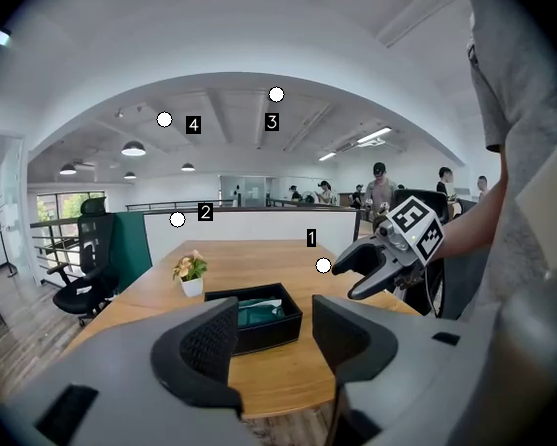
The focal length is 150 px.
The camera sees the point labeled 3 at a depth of 2.1 m.
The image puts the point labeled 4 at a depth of 3.0 m.
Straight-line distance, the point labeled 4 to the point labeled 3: 3.5 m.
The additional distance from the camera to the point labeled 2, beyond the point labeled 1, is 0.3 m.
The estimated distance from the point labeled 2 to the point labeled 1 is 1.1 m.
